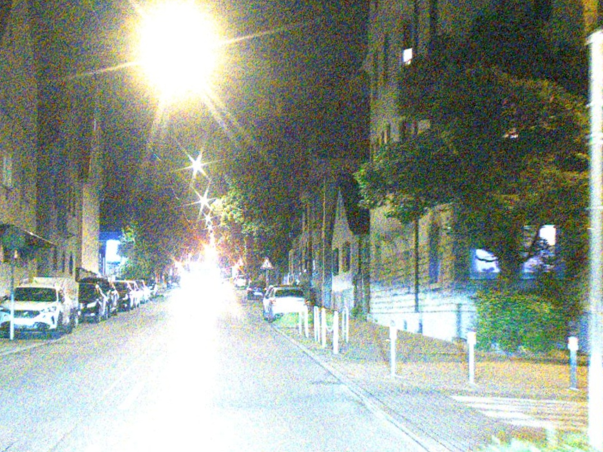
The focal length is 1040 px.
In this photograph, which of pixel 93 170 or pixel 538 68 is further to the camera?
pixel 93 170

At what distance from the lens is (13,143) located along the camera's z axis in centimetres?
4308

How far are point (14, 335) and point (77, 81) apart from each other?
34434 mm

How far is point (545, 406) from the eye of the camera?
1413 centimetres

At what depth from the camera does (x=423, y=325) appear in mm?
32254

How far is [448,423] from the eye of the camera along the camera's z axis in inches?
463

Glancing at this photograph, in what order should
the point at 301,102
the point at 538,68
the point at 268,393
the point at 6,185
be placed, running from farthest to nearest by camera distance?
1. the point at 301,102
2. the point at 6,185
3. the point at 538,68
4. the point at 268,393

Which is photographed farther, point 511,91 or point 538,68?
point 538,68

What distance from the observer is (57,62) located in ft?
183

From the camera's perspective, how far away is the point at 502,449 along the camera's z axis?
9.14 metres

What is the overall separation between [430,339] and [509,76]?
9.07m

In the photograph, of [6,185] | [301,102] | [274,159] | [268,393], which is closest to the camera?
[268,393]

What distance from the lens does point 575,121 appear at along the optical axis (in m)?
22.9

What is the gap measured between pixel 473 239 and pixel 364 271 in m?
21.0

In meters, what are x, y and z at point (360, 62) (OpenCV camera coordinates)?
(2.36, -6.29, 42.64)

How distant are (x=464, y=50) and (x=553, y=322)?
6.40m

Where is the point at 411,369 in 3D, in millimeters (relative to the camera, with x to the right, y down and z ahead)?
(2050, 2539, 19345)

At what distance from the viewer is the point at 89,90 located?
6848 cm

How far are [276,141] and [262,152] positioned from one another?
1341mm

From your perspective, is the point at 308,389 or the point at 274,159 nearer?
the point at 308,389

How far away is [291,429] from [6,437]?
2.98 metres

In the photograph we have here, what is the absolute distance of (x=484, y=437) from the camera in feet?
35.0

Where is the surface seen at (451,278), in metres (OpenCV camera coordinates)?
(4.09, 1.37, 28.67)
